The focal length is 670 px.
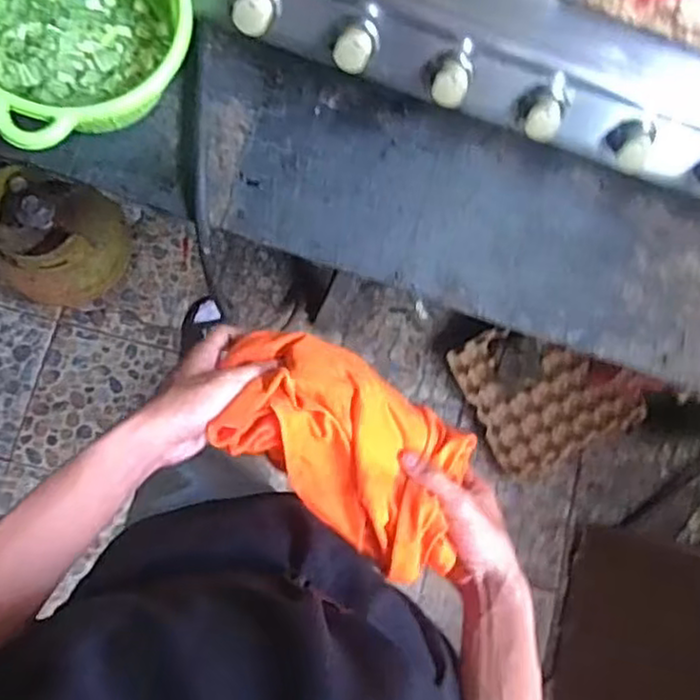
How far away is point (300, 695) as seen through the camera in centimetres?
29.5

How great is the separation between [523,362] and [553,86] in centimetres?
71.0

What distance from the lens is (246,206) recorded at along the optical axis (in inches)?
33.08

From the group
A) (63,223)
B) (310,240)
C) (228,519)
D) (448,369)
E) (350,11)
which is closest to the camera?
(228,519)

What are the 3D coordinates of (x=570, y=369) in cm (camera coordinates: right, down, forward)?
(46.9, 3.8, 142.4)

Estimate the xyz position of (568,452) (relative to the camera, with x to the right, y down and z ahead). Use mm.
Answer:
(480, 223, 1481)

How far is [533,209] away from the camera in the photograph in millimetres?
880

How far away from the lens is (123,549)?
0.552m

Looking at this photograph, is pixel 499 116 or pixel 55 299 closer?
pixel 499 116

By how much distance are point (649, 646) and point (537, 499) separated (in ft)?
1.128

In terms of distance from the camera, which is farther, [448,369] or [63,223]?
[448,369]

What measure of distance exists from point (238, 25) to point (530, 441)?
3.428 ft

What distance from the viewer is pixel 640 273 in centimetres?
90.4

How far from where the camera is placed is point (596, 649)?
142.4 centimetres

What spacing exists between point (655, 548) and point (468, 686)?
100.6 centimetres

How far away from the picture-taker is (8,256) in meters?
1.194

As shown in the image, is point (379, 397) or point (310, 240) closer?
point (379, 397)

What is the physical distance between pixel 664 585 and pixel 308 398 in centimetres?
110.6

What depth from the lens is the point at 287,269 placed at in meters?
1.485

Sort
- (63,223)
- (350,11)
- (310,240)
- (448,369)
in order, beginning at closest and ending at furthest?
(350,11)
(310,240)
(63,223)
(448,369)

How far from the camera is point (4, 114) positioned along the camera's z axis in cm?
67.9

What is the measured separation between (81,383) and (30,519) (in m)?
1.025

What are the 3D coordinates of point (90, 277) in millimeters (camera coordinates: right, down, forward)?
(-490, -139, 1270)
